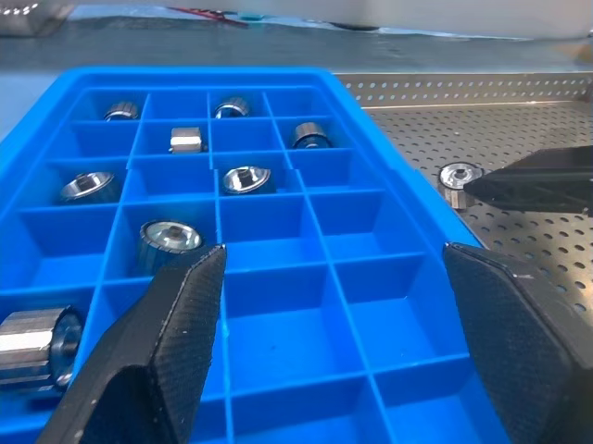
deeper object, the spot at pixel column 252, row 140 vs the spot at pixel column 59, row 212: spot at pixel column 252, row 140
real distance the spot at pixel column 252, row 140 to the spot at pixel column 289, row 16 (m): 0.526
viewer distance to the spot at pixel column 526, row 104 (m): 0.493
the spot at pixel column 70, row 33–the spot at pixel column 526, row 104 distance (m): 0.719
